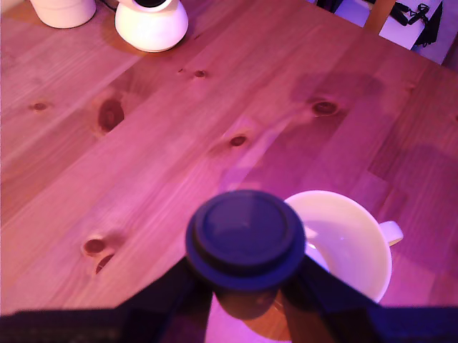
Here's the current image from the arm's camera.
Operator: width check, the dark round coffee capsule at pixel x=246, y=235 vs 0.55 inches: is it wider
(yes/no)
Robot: Yes
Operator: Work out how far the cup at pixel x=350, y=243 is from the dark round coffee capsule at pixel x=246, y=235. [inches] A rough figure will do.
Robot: 7
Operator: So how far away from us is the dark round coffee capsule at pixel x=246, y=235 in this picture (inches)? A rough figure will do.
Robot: 3
